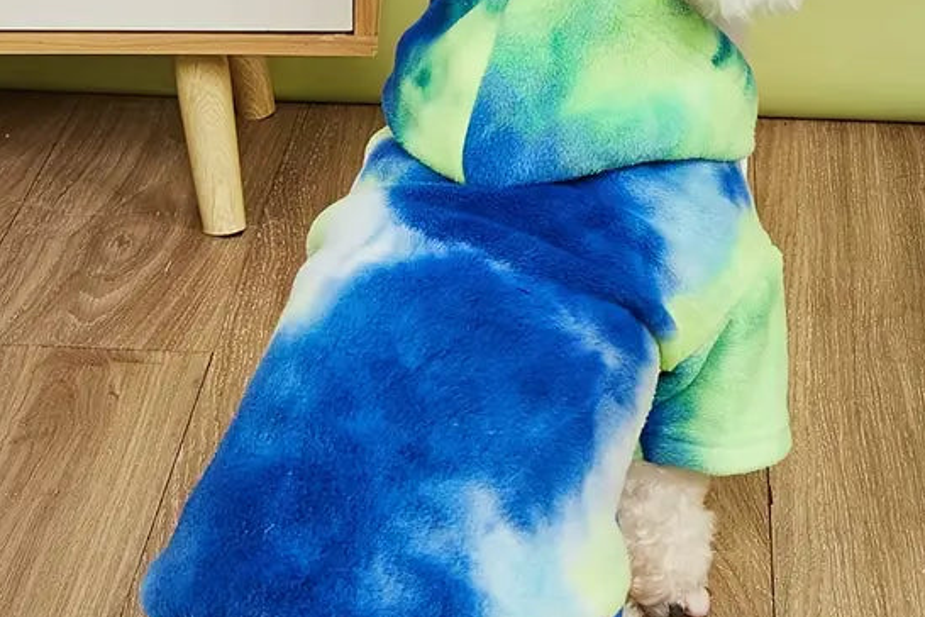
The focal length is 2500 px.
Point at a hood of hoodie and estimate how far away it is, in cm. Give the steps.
Position in the image: (563, 70)
Edge pixels: (397, 60), (753, 83)
Size in the image = √((753 − 397)² + (83 − 60)²) = 357 px
True size ≈ 14.5 cm
Depth = focal length × true size ÷ size in the image = 2500 × 14.5 ÷ 357 = 101.5 cm
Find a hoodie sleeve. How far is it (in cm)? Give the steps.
Position in the image: (729, 389)
Edge pixels: (692, 468), (781, 258)
Size in the image = √((781 − 692)² + (468 − 258)²) = 228 px
True size ≈ 10.0 cm
Depth = focal length × true size ÷ size in the image = 2500 × 10.0 ÷ 228 = 109.6 cm
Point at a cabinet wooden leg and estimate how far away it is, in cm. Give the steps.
Position in the image: (212, 141)
Edge pixels: (199, 56), (226, 233)
Size in the image = √((226 − 199)² + (233 − 56)²) = 179 px
True size ≈ 10.5 cm
Depth = focal length × true size ÷ size in the image = 2500 × 10.5 ÷ 179 = 146.6 cm
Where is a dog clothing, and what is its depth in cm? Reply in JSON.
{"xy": [490, 353], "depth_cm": 96.9}
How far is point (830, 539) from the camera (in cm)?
124.2
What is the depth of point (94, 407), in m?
1.34
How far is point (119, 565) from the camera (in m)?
1.23
